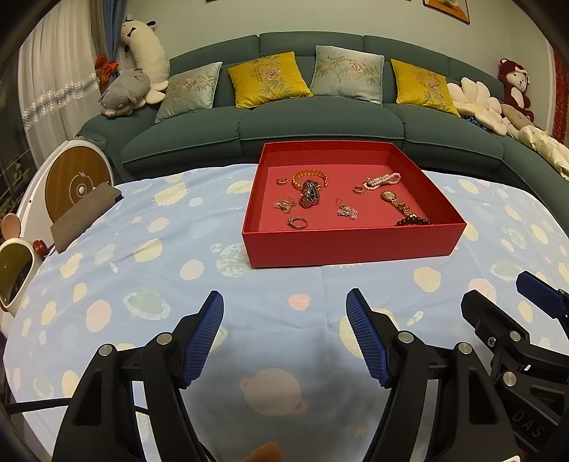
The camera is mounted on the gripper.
Is distance camera to the shallow red tray at (352, 245) smaller than 48cm?
Answer:
yep
What is the depth value of the gold watch at (397, 203)? A rough figure will do.
Answer:
The gold watch at (397, 203) sits about 29cm away.
How far back from the lens is the surface at (201, 92)? A rough figure will do.
Answer:
That's 100cm.
Next, the distance between the light blue tablecloth at (142, 270) and the gold watch at (397, 203). A rough figure will do.
Answer:
I'd say 36cm.
How far is the green sofa at (320, 121) from where the picture was taken? A rough figure will do.
Answer:
Estimated at 79cm.
Measure how much further back the dark metal watch at (310, 194) is relative to the light blue tablecloth at (142, 270). A rough figure will do.
Answer:
Roughly 6cm.
